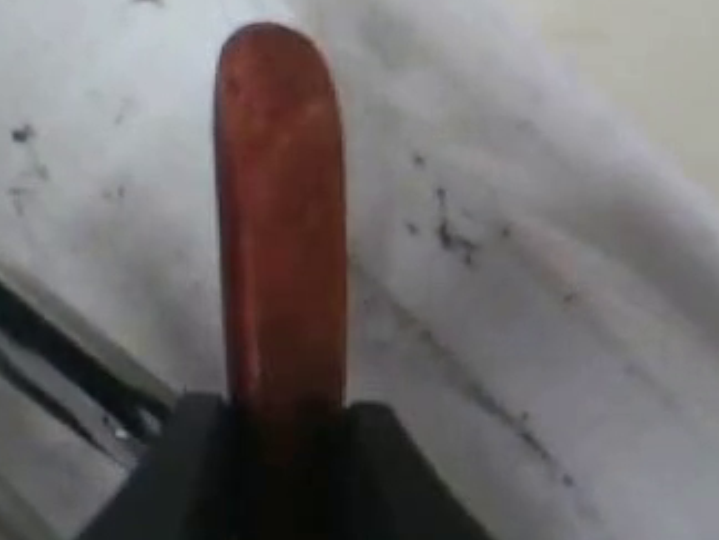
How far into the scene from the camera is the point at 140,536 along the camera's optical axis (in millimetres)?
86

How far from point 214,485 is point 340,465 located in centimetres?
1.6

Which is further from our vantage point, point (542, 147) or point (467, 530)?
point (542, 147)

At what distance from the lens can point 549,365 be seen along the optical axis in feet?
0.499

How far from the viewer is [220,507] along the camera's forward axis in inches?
3.85

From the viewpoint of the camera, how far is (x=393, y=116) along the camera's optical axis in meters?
0.147

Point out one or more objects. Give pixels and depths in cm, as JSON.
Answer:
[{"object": "red-brown wooden spoon", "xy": [280, 207], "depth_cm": 10.0}]

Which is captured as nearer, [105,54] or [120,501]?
[120,501]

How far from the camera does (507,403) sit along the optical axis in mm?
153

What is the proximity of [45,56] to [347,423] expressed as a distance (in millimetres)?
71

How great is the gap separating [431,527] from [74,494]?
82 mm

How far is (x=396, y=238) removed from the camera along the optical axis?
149 millimetres

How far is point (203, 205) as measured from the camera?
14.9cm

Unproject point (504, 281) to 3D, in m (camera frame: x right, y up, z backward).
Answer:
(0.019, -0.001, -0.150)

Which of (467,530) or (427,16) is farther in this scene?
(427,16)

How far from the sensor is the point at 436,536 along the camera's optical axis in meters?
0.089

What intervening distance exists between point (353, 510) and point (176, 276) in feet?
0.200

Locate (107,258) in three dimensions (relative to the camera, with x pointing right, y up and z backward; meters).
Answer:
(-0.035, 0.001, -0.151)
